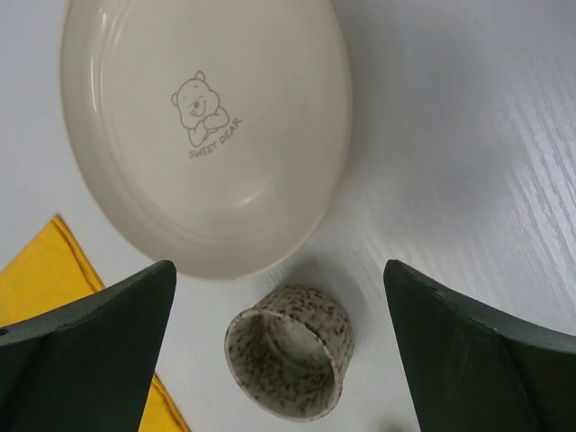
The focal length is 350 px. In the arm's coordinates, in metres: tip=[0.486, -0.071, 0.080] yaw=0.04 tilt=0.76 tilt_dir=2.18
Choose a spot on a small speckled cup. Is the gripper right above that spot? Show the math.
Small speckled cup: pixel (289, 346)
Spot straight below the gripper: (329, 230)
Error right in the picture ≈ -0.023 m
Error up in the picture ≈ -0.081 m
Picture right, in the arm's axes = (cos(yaw), sin(yaw)) = (cos(0.04), sin(0.04)) = (0.999, 0.040)
Picture up, in the arm's axes = (-sin(yaw), cos(yaw)) = (-0.040, 0.999)
Move = error right × picture right + error up × picture up = -0.023 × (0.999, 0.040) + (-0.081) × (-0.040, 0.999) = (-0.020, -0.082) m
Goal = tip + move = (0.486, -0.071) + (-0.020, -0.082) = (0.466, -0.153) m
Distance to move = √((-0.020)² + (-0.082)²) = 0.084 m
Lined up (within 0.02 m)? 0.084 ≥ 0.02, so no
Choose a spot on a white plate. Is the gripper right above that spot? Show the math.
White plate: pixel (207, 107)
Spot straight below the gripper: (329, 230)
Error right in the picture ≈ -0.077 m
Error up in the picture ≈ 0.068 m
Picture right, in the arm's axes = (cos(yaw), sin(yaw)) = (cos(0.04), sin(0.04)) = (0.999, 0.040)
Picture up, in the arm's axes = (-sin(yaw), cos(yaw)) = (-0.040, 0.999)
Move = error right × picture right + error up × picture up = -0.077 × (0.999, 0.040) + 0.068 × (-0.040, 0.999) = (-0.080, 0.065) m
Goal = tip + move = (0.486, -0.071) + (-0.080, 0.065) = (0.406, -0.006) m
Distance to move = √((-0.080)² + 0.065²) = 0.103 m
Lined up (within 0.02 m)? 0.103 ≥ 0.02, so no
